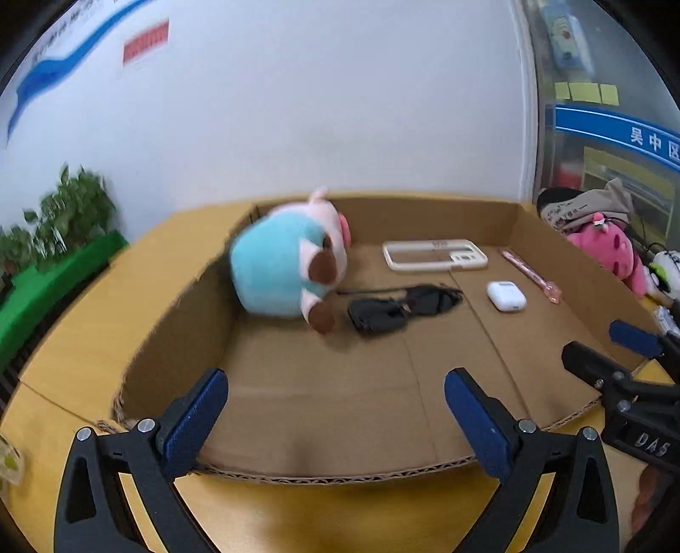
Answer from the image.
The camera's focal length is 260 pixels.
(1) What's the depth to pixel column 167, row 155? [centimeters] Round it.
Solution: Its depth is about 55 cm.
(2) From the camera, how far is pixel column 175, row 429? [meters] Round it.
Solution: Its depth is about 0.06 m.
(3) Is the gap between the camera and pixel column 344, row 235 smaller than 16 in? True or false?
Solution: True.
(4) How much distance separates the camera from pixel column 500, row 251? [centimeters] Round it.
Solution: Roughly 37 cm from the viewpoint.
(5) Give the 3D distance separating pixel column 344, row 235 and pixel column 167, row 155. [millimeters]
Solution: That's roughly 631 mm.
